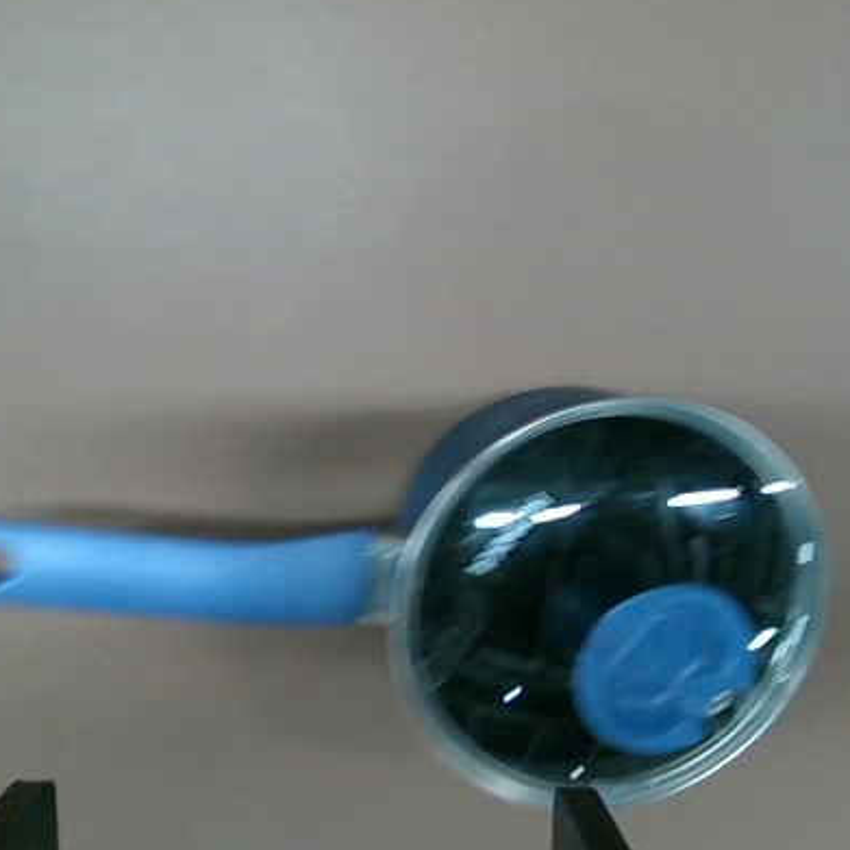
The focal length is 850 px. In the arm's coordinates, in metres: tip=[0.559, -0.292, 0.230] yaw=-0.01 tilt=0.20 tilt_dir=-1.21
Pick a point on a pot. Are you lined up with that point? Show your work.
Pot: pixel (531, 461)
Where the gripper would land: (300, 483)
Error right in the image ≈ 0.085 m
Error up in the image ≈ 0.026 m
Image right, in the arm's axes = (cos(yaw), sin(yaw)) = (cos(-0.01), sin(-0.01)) = (1.000, -0.010)
Image up, in the arm's axes = (-sin(yaw), cos(yaw)) = (0.010, 1.000)
Move = error right * image right + error up * image up = 0.085 * (1.000, -0.010) + 0.026 * (0.010, 1.000) = (0.085, 0.025) m
New position = tip + move = (0.559, -0.292) + (0.085, 0.025) = (0.644, -0.267) m
Distance to move = sqrt(0.085^2 + 0.025^2) = 0.089 m
Lined up (within 0.02 m)? 0.089 >= 0.02, so no
